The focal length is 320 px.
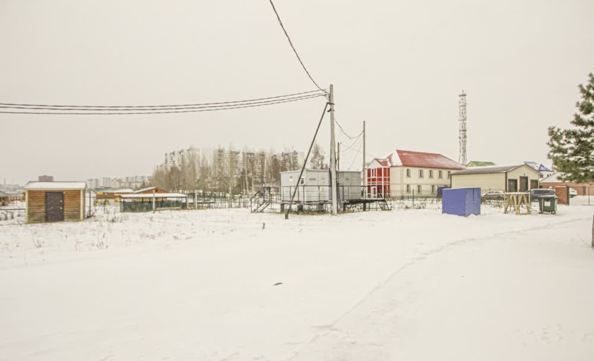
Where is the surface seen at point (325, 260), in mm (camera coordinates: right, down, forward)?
(635, 1805, 7168)

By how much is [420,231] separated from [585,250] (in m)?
4.51

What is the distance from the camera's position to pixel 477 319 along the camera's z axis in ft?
12.5

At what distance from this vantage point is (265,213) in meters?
22.0

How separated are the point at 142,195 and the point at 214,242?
88.1 feet

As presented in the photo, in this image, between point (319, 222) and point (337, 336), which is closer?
point (337, 336)

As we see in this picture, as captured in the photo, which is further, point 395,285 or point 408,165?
point 408,165

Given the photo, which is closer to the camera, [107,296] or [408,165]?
[107,296]

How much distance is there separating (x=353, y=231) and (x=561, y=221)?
11323 mm

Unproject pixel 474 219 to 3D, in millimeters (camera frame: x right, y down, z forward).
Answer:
(8680, 1919, 15586)

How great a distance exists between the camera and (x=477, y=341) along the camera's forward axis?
3.26 meters

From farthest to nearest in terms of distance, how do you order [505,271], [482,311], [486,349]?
1. [505,271]
2. [482,311]
3. [486,349]

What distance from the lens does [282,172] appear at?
78.0ft

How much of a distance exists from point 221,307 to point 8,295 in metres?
3.50

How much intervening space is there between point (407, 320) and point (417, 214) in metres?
14.8

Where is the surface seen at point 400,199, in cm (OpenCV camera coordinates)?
(1261, 233, 3897)

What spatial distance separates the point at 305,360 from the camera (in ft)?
9.91

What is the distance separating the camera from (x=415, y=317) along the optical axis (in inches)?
157

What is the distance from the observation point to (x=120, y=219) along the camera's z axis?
1998 cm

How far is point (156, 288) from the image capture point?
5.27 m

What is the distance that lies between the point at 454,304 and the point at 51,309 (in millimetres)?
5510

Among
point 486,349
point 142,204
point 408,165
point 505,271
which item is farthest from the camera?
point 408,165

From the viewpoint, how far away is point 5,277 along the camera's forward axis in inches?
237
